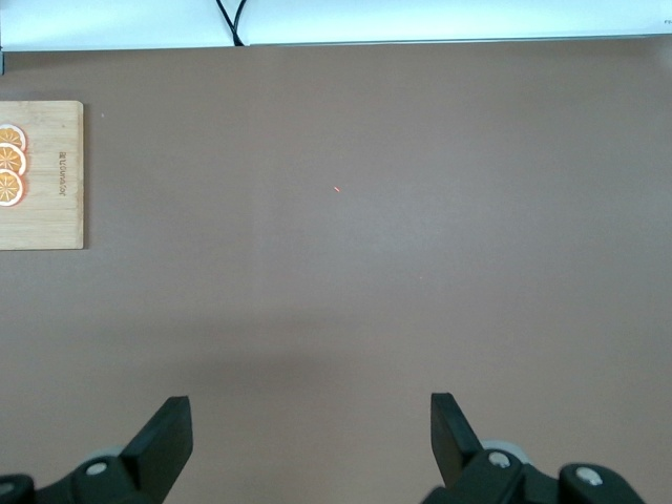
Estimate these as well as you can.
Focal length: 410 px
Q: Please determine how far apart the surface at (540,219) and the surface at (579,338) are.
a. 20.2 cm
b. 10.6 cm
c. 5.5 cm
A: a
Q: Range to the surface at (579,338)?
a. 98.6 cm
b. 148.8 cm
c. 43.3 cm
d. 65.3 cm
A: d
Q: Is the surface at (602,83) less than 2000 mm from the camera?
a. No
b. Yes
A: b
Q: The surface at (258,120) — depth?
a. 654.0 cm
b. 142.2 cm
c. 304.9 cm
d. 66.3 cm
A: d
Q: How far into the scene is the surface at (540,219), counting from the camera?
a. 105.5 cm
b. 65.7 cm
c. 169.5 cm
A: b
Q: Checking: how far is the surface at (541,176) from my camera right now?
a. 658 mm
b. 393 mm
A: a
